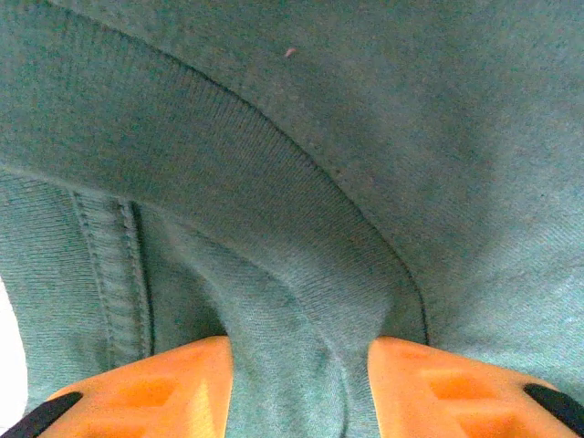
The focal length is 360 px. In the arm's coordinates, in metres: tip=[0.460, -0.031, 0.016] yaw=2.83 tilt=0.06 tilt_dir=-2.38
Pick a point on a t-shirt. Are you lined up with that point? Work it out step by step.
T-shirt: at (365, 137)
Where the gripper would land: (301, 349)
Gap right in the picture ≈ 0.014 m
Gap up in the picture ≈ 0.056 m
Picture right, in the arm's axes = (cos(yaw), sin(yaw)) = (cos(2.83), sin(2.83)) = (-0.952, 0.307)
Picture up, in the arm's axes = (-sin(yaw), cos(yaw)) = (-0.307, -0.952)
Move = gap right · picture right + gap up · picture up = 0.014 · (-0.952, 0.307) + 0.056 · (-0.307, -0.952) = (-0.031, -0.049) m
New position = tip + move = (0.460, -0.031) + (-0.031, -0.049) = (0.429, -0.080) m
Distance to move = √((-0.031)² + (-0.049)²) = 0.058 m
Lined up (within 0.02 m)? 0.058 ≥ 0.02, so no
